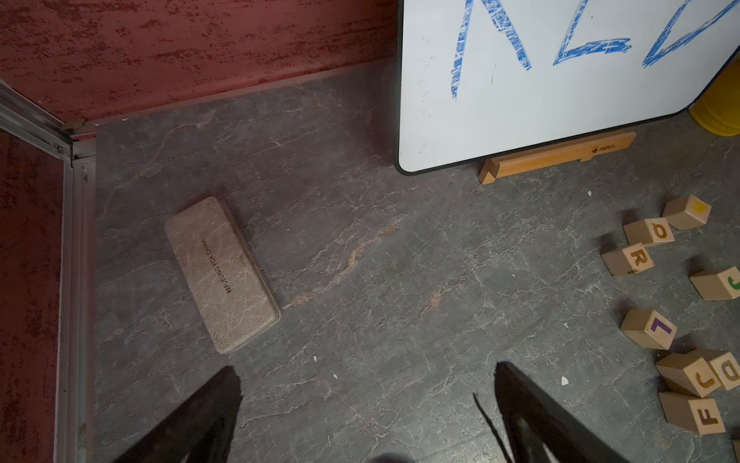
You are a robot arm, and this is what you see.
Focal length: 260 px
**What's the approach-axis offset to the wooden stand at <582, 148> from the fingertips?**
roughly 26.8 centimetres

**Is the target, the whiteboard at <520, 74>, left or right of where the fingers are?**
right

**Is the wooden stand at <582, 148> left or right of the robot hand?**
right

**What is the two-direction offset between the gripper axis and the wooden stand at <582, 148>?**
right: 26.8 centimetres and up: 2.6 centimetres

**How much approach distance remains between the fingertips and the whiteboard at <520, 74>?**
roughly 23.0 centimetres

